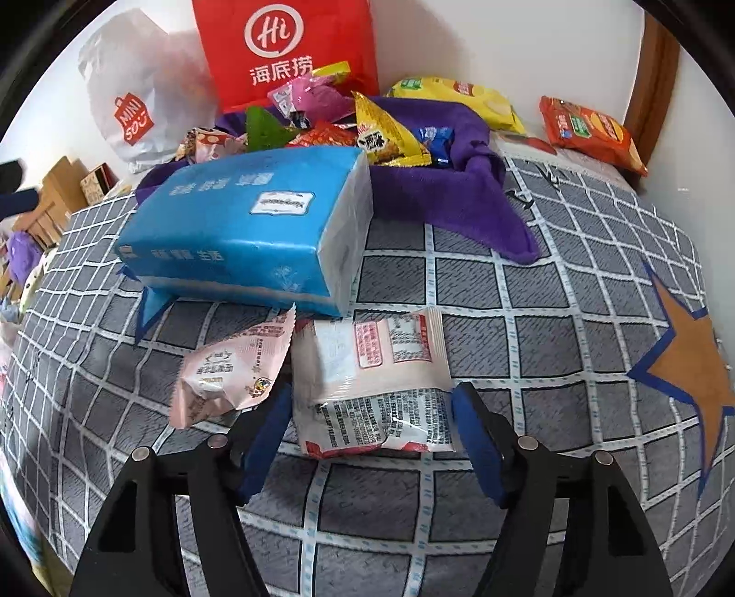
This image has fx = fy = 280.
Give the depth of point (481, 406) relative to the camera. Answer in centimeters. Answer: 8.9 centimetres
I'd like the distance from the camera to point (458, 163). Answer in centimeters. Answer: 18.4 centimetres
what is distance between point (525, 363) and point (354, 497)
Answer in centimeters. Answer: 9.9 centimetres
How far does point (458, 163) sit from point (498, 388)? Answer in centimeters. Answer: 16.1 centimetres
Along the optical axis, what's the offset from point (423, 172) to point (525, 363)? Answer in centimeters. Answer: -3.2 centimetres
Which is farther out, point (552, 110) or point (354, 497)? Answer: Point (552, 110)
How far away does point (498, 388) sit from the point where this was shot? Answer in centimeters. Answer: 11.9 centimetres
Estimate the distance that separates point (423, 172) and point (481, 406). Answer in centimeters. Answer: 13.5 centimetres
